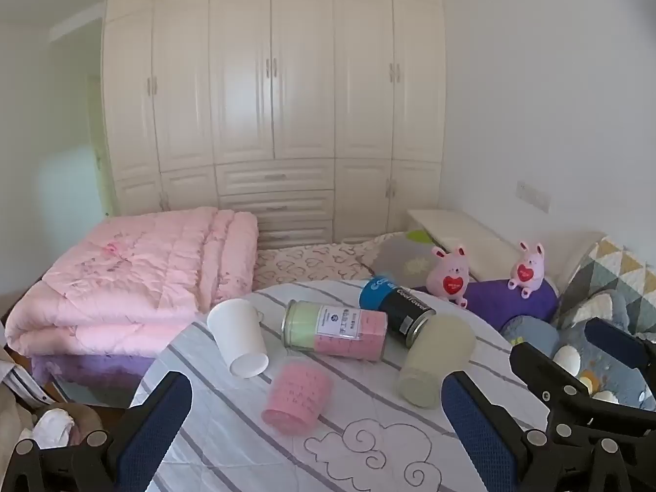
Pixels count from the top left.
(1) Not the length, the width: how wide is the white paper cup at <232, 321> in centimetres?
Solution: 6 cm.
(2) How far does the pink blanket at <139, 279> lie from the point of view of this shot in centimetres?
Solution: 88 cm.
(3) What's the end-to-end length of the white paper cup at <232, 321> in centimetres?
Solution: 10 cm.
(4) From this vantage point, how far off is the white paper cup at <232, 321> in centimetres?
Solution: 37 cm.
